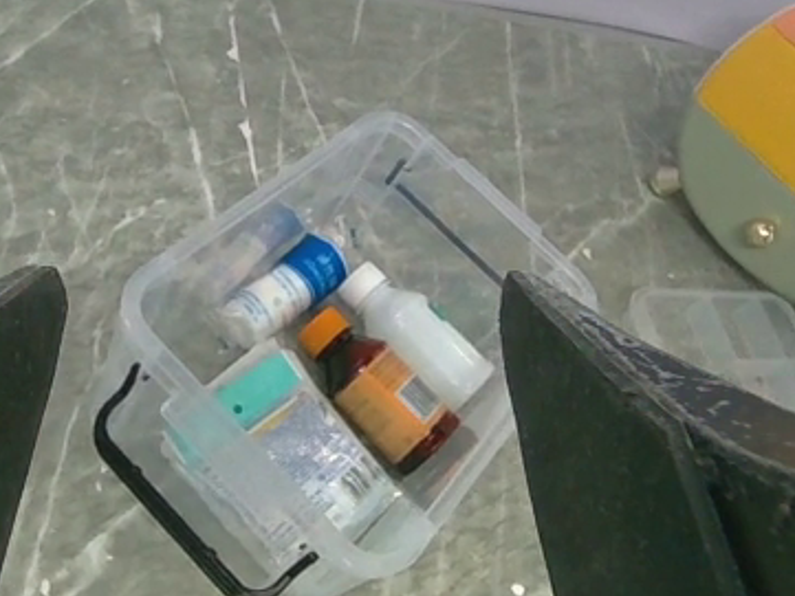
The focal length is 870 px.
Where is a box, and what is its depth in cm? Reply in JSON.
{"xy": [415, 210], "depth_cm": 52.6}
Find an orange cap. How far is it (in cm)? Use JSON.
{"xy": [322, 330], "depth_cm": 49.1}
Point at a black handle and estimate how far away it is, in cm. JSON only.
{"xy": [111, 456], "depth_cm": 37.2}
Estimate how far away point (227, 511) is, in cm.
43.8
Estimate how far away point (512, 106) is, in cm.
72.7
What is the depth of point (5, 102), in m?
0.55
